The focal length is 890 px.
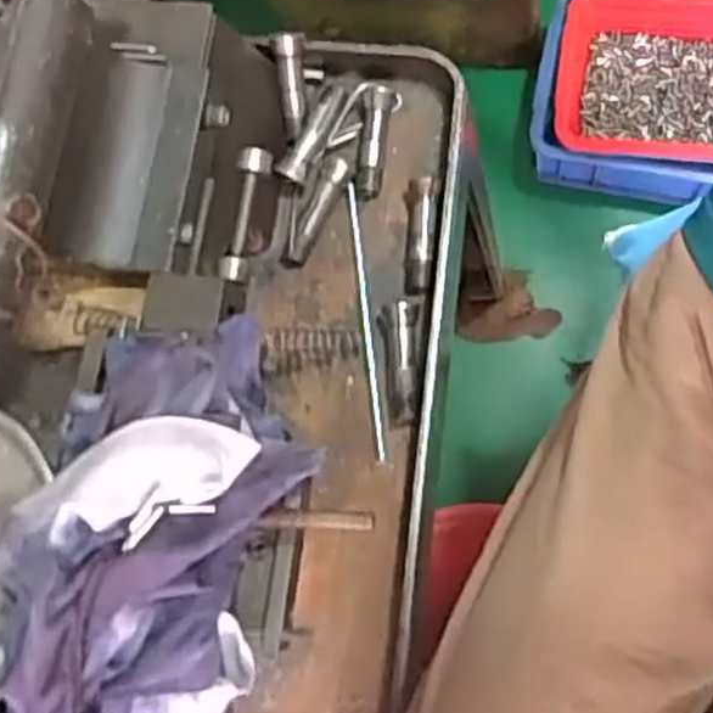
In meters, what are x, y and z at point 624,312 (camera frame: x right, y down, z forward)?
(0.143, -0.023, 0.462)

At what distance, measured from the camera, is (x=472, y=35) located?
1208 millimetres

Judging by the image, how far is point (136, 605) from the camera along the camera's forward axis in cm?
38.7

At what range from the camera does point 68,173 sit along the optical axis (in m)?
0.487

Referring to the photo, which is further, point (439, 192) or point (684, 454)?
point (439, 192)

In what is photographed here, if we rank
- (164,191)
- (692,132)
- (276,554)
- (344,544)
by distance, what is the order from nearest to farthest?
(276,554) → (164,191) → (344,544) → (692,132)

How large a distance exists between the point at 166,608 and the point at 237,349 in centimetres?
10.2

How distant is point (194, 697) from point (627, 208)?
1046 mm

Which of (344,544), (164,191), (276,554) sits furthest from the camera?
(344,544)

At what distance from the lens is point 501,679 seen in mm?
442

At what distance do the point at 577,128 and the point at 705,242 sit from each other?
0.795 meters

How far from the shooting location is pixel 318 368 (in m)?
0.630

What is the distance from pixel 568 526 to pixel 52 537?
0.220 m

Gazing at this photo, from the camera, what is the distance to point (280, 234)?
65.0 centimetres

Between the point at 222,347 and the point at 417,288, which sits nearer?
the point at 222,347

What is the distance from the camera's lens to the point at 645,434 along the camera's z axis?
0.428m

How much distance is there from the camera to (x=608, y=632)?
426 millimetres

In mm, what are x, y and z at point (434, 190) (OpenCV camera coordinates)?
(55, -117, 611)

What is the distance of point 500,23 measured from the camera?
116.5cm

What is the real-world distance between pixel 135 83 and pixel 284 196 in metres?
0.172

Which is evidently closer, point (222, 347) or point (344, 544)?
point (222, 347)

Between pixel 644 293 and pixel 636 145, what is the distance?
2.458ft

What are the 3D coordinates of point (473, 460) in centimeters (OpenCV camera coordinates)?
(16.9, 13.7, 127.3)
